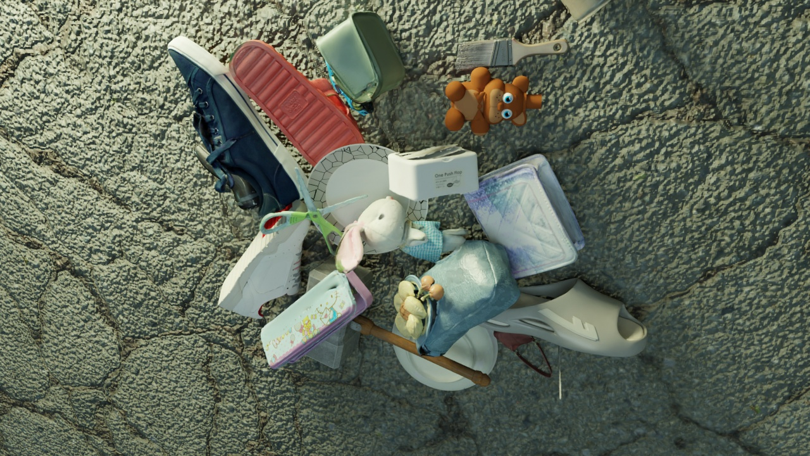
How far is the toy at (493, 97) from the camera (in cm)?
78.8
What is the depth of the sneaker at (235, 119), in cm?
86.2
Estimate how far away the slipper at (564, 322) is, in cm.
85.1
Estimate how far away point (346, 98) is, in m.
0.823
